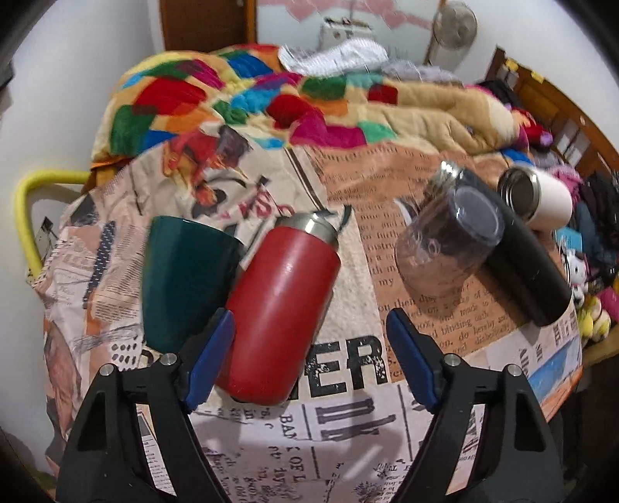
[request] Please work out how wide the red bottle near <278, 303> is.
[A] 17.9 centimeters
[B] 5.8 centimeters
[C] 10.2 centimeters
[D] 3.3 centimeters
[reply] B
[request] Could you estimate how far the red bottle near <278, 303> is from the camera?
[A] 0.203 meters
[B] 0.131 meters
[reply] B
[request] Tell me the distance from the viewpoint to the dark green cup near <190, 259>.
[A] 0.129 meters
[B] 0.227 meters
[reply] A
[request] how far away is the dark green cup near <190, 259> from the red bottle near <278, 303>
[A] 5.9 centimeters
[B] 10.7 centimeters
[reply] A
